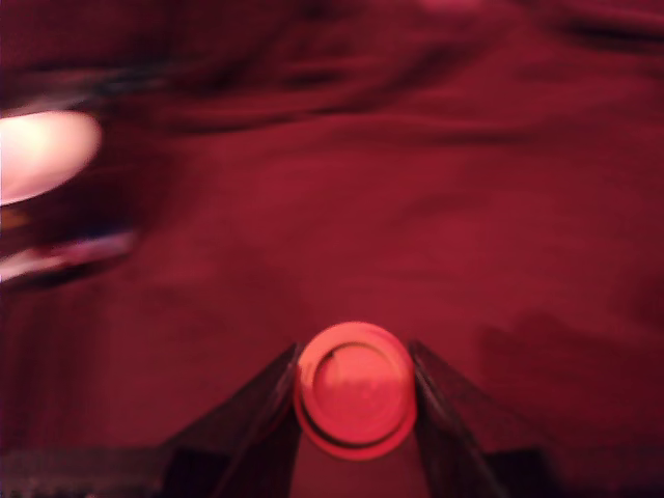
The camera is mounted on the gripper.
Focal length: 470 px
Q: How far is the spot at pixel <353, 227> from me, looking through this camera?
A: 29.8 centimetres.
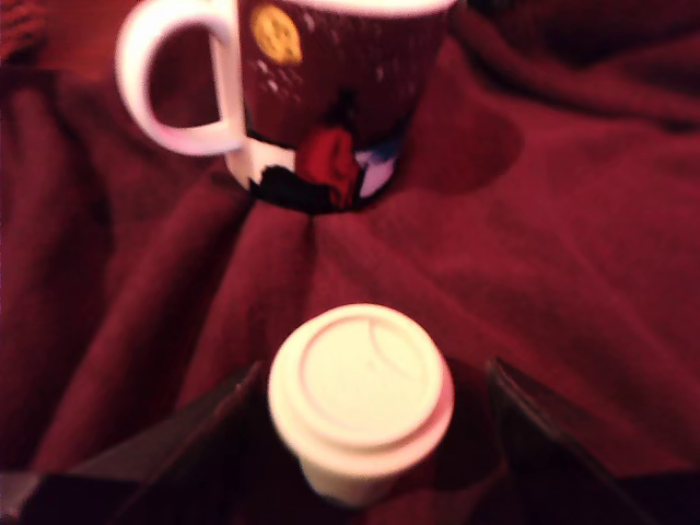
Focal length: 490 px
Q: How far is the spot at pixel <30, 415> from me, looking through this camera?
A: 11.0 centimetres.
